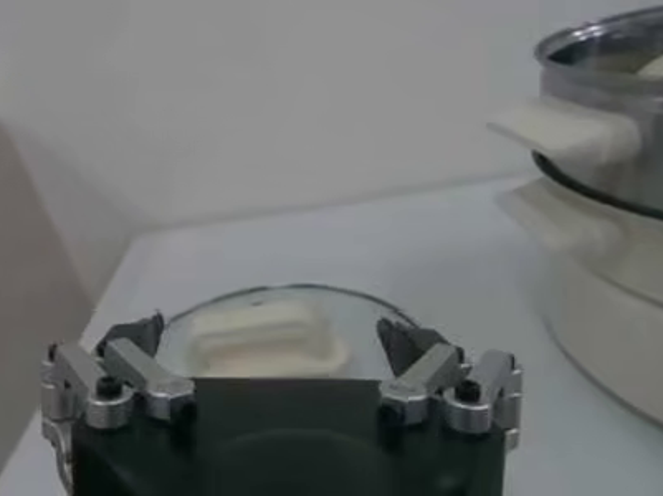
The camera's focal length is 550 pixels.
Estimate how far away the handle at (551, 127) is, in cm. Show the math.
True span ≈ 7.9 cm
Endpoints: (500, 115), (638, 150)
Apparent span = sqrt((638 - 500)^2 + (150 - 115)^2) = 142 px
Distance = focal length * true span / apparent span = 550 * 7.9 / 142 = 30.6 cm
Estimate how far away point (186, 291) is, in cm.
60.1
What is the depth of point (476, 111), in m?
0.682
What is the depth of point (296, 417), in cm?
14.7
